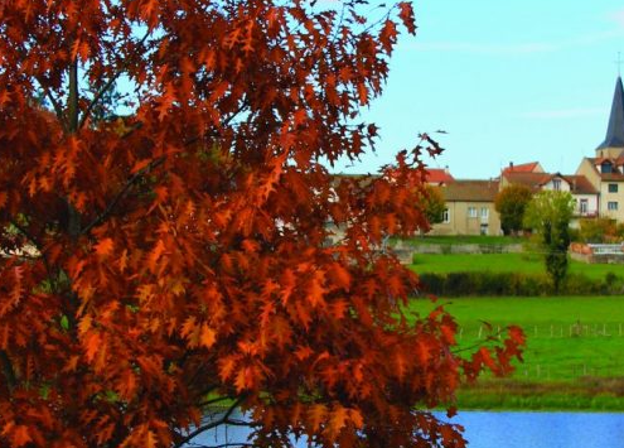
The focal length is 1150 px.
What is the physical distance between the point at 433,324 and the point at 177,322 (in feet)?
5.79

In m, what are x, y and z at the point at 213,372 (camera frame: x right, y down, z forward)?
(-0.66, 1.00, 7.75)

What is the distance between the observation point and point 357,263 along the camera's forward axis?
25.7 feet

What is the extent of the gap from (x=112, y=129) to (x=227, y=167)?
905mm

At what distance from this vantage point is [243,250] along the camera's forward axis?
7543mm

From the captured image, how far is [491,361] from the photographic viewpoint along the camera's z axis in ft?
24.6

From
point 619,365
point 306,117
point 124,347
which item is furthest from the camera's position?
point 619,365

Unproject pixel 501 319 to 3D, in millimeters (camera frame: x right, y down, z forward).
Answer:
(9408, 4765, 56805)

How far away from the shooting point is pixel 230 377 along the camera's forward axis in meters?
7.25

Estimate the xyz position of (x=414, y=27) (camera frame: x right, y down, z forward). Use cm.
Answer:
(75, -144, 846)

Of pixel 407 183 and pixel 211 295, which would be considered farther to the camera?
pixel 407 183

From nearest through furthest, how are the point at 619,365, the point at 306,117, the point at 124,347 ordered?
the point at 124,347, the point at 306,117, the point at 619,365

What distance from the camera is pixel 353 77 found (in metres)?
8.34

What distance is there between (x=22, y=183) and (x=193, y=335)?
6.15ft

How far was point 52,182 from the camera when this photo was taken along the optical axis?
303 inches

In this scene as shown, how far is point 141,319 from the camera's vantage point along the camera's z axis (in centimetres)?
695

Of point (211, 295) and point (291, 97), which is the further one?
point (291, 97)

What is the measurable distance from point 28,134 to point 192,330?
1973mm

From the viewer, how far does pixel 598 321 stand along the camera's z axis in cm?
5567

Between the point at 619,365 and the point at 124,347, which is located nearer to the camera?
the point at 124,347

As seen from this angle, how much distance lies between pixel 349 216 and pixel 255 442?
5.78ft

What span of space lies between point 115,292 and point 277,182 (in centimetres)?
122

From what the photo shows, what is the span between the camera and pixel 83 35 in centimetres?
840
